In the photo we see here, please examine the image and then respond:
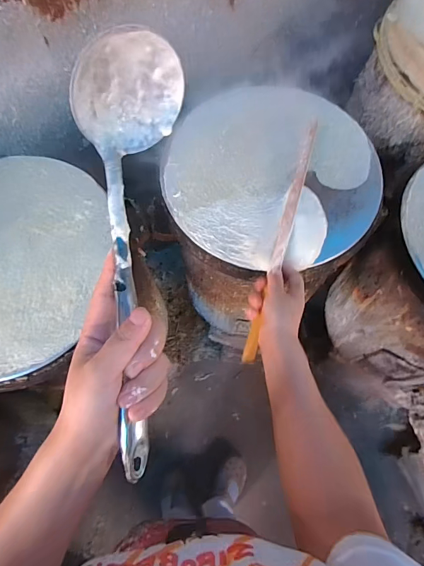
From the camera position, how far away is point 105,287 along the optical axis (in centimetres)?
28.7

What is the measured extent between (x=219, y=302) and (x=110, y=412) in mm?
569

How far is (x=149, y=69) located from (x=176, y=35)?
0.658 meters

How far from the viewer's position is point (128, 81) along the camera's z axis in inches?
11.78

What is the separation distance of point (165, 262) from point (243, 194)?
2.929ft

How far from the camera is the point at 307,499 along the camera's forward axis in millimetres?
368

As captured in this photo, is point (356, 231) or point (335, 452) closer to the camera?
point (335, 452)

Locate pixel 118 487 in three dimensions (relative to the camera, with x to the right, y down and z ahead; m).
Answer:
(-0.330, 0.722, 1.300)

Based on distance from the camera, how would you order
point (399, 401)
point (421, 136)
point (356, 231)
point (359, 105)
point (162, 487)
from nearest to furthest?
point (356, 231)
point (421, 136)
point (359, 105)
point (399, 401)
point (162, 487)

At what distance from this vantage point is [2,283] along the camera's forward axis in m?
0.549

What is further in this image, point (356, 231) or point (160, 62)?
point (356, 231)

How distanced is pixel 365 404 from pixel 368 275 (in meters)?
0.758

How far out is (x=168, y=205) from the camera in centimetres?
61.8

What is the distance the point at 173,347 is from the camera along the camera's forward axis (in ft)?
4.620

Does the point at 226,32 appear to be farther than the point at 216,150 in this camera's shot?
Yes

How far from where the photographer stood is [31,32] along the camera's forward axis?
66.2 cm

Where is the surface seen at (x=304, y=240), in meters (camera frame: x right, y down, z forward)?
(0.144, -0.065, 0.573)

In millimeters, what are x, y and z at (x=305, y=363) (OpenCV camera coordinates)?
(115, 99, 454)

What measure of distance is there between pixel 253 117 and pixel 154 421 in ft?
3.692

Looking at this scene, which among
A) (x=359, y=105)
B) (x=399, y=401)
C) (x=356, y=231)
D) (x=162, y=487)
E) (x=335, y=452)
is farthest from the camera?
(x=162, y=487)

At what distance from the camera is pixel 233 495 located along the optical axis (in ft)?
3.963

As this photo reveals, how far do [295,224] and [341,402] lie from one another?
101.1 centimetres

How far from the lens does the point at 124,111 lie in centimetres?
31.3
